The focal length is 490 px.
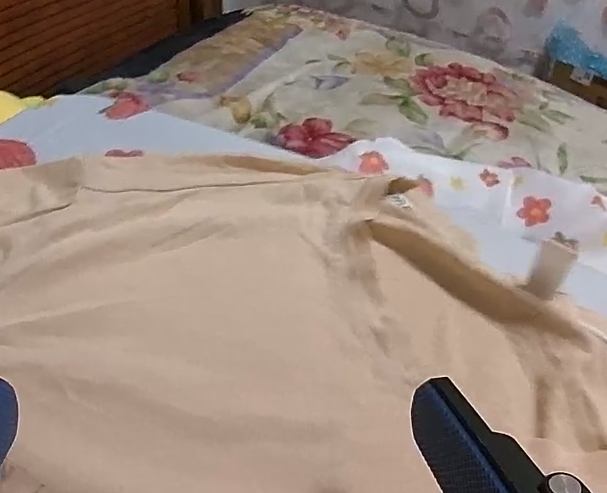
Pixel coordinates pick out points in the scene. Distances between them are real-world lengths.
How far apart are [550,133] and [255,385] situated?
0.980 metres

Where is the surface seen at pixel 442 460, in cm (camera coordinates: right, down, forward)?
(3.3, 4.7, 10.2)

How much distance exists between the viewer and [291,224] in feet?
0.827

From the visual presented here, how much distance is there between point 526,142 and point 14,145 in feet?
2.933

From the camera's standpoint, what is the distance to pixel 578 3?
1.433 meters

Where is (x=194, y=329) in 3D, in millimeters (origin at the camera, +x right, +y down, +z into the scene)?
(-45, 35, 204)

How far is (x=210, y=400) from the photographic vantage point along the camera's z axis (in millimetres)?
180

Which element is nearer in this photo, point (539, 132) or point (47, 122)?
point (47, 122)

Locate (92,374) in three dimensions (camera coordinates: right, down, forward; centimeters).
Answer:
(-8.3, 5.2, 18.2)

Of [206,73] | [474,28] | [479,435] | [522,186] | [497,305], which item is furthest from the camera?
[474,28]

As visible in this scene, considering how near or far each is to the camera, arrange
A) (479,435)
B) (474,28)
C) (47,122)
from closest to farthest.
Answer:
(479,435) → (47,122) → (474,28)

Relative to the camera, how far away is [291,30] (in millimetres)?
1142

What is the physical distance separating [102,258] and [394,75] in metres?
0.957

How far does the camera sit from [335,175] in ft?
0.930

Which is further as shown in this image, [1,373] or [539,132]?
[539,132]

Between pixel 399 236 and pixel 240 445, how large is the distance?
0.130m

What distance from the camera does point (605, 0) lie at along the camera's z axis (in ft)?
4.507

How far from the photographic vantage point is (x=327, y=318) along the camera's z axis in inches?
8.40

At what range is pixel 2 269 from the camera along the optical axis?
0.704 ft

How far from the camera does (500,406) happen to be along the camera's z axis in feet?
0.605

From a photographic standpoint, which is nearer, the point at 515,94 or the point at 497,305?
the point at 497,305

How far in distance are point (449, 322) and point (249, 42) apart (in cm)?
98.4

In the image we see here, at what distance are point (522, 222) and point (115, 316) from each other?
588 mm
